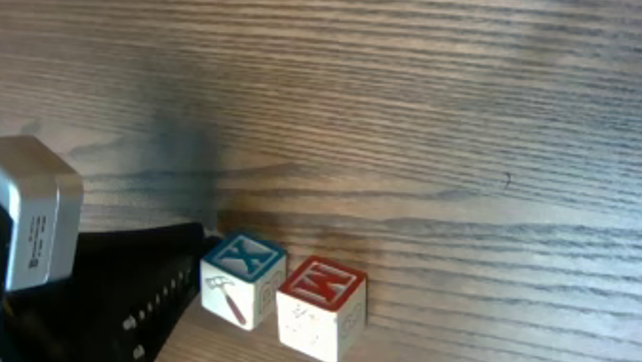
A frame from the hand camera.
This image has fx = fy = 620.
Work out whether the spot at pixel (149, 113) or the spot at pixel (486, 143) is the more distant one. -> the spot at pixel (149, 113)
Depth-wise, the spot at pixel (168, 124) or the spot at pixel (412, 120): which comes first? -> the spot at pixel (412, 120)
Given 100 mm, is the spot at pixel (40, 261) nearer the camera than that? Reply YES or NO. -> NO
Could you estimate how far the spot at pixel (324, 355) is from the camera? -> 268 mm
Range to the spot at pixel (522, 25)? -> 193 mm
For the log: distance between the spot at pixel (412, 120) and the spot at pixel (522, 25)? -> 53 mm
